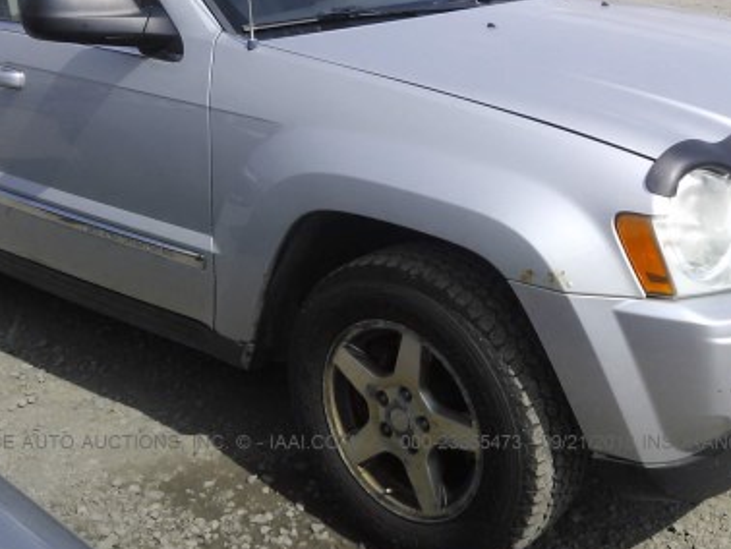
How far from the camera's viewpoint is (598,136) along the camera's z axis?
244cm

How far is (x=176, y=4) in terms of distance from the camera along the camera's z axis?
10.4 ft

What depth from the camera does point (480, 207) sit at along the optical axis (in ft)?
8.16

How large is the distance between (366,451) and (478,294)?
654 mm

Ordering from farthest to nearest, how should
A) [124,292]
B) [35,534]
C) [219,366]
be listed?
[219,366] → [124,292] → [35,534]

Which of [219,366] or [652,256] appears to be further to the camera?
[219,366]

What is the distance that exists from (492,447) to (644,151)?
79 cm

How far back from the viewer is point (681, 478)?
254 centimetres

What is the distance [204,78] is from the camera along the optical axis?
3067 mm

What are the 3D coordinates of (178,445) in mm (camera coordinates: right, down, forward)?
(-605, 554, 3612)

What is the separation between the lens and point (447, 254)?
2.66 m

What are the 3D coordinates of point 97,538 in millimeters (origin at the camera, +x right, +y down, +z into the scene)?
(-750, 737, 3137)

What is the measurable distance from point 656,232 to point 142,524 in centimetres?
172

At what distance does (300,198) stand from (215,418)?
1.23 metres

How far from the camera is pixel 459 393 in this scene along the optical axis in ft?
9.11

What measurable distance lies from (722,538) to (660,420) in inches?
31.5

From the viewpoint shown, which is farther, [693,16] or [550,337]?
[693,16]

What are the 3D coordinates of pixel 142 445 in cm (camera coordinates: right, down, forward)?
(-73, 55, 362)

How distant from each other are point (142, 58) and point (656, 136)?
1568 millimetres

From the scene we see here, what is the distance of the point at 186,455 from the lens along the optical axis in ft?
11.7

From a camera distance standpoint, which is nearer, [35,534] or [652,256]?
[35,534]

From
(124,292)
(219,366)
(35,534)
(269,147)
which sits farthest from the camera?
(219,366)

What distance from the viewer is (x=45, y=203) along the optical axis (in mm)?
3639
